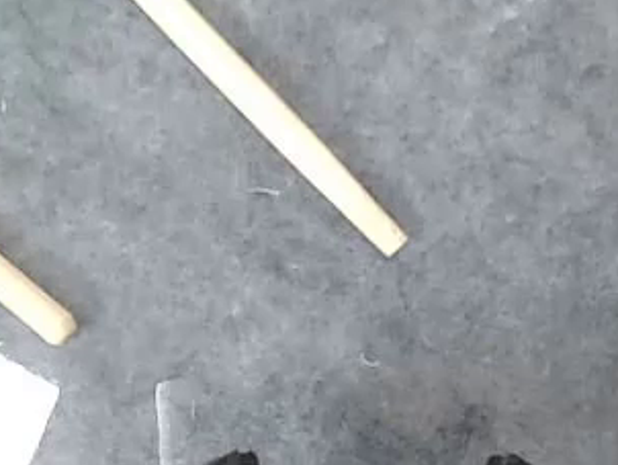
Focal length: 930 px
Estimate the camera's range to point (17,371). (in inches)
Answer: 6.0 in
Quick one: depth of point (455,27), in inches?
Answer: 5.8 in
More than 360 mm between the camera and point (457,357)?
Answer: no
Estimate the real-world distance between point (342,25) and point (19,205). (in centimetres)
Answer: 5.9 cm
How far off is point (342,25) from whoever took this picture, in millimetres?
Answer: 148 mm
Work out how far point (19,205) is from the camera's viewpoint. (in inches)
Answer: 6.0 in
